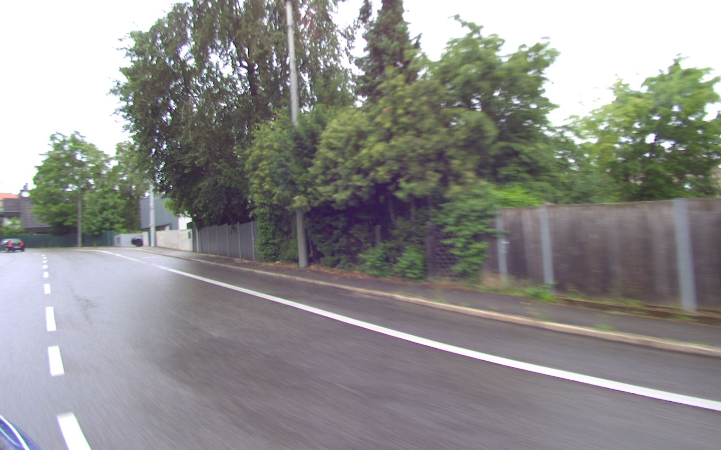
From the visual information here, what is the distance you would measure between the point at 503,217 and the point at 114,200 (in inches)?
2245

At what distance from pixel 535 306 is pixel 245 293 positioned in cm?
707

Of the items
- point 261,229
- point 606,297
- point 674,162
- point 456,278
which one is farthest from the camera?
point 261,229

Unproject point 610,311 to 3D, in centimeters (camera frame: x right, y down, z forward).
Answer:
(443, 148, 757)

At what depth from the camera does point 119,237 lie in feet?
161

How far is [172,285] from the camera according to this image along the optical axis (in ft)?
44.7

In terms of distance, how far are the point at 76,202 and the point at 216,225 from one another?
5194 centimetres

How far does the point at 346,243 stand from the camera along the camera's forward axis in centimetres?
1405

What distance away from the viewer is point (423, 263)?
36.5ft

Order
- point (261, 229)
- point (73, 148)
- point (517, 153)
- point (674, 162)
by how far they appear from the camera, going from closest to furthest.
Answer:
point (517, 153) < point (674, 162) < point (261, 229) < point (73, 148)

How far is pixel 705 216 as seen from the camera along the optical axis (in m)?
6.79

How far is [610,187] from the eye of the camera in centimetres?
1271

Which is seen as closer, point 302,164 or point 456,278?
point 456,278

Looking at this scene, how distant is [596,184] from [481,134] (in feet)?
13.5

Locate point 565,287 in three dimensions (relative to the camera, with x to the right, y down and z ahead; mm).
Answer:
(3980, 1176, 8347)

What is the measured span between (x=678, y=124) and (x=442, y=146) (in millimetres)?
9819

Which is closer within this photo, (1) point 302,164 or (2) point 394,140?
(2) point 394,140

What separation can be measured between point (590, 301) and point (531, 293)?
3.92 feet

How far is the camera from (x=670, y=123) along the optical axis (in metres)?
15.5

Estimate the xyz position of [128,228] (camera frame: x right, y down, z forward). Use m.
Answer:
(-31.12, 0.46, 59.27)

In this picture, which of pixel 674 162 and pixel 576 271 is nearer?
pixel 576 271

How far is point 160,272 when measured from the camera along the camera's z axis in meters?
17.6

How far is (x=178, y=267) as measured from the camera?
2075 centimetres
